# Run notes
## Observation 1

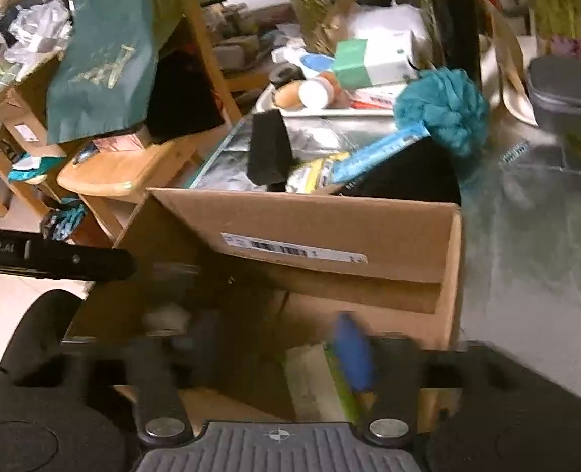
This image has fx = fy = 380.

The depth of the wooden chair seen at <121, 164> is 81 cm.
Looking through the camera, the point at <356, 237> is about 25 cm away.
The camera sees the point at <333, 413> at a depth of 29 cm.
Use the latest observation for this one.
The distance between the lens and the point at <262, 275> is 38 cm.
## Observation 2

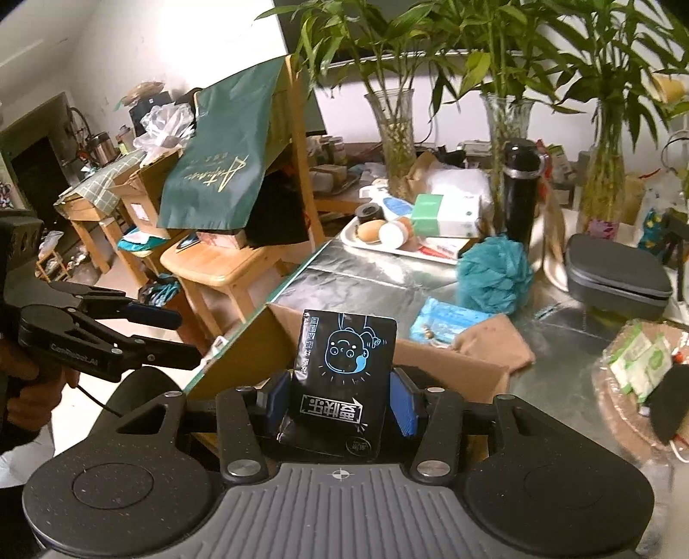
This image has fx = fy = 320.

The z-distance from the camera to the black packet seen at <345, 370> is 13 cm.
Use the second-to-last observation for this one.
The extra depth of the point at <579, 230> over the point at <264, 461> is 29 cm.
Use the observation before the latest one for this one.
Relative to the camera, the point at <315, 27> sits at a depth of 66 cm.
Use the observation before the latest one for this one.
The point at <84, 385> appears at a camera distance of 6 cm.
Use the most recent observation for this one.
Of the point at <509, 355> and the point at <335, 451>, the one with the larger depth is the point at <509, 355>.
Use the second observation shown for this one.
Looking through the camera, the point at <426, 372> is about 28 cm away.
